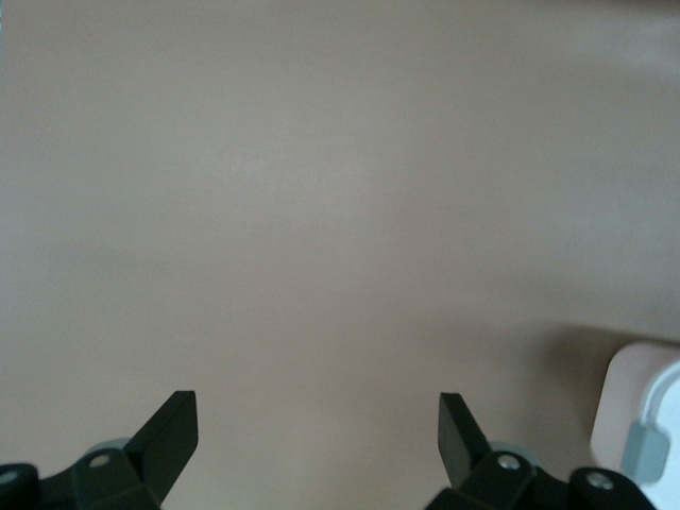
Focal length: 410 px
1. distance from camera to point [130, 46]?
approximately 64.3 cm
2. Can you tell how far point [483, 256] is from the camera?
approximately 59.9 cm
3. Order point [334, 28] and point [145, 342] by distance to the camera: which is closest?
point [334, 28]
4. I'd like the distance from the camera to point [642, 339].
approximately 57.9 cm
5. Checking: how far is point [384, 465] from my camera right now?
approximately 65.1 cm
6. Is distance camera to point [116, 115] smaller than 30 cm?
no
